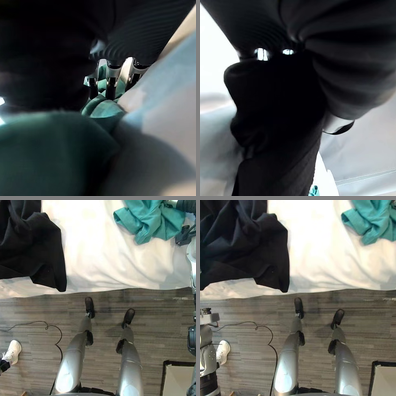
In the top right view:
In this picture, how far from the camera is the surface at (213, 88)?
1) 4 cm 2) 12 cm 3) 7 cm
2
From the surface at (249, 52), how far is the surface at (217, 172)?
1) 45 cm 2) 97 cm 3) 21 cm 4) 10 cm
4
What is the depth value of the surface at (217, 172)?
1) 1 cm 2) 2 cm 3) 9 cm 4) 4 cm
3
Camera distance of the surface at (365, 106)?
1) 21 cm 2) 7 cm 3) 12 cm
2
